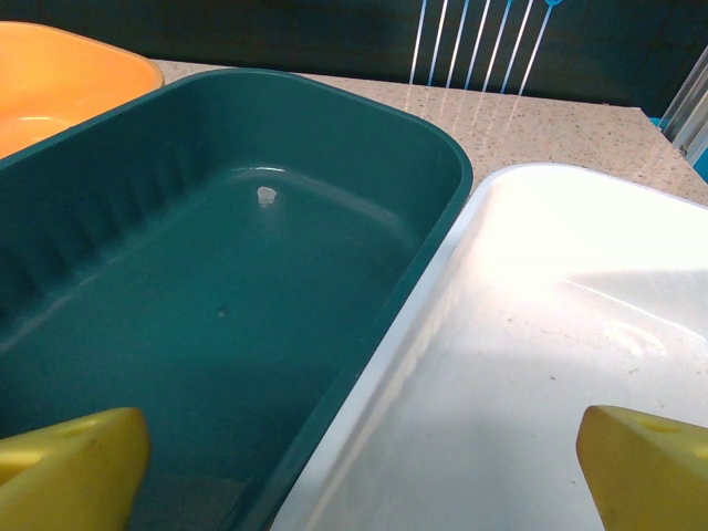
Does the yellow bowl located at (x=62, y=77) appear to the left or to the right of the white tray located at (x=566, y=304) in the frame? left
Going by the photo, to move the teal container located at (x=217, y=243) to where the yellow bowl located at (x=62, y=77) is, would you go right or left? left
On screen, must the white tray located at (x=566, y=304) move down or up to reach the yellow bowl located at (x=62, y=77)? up
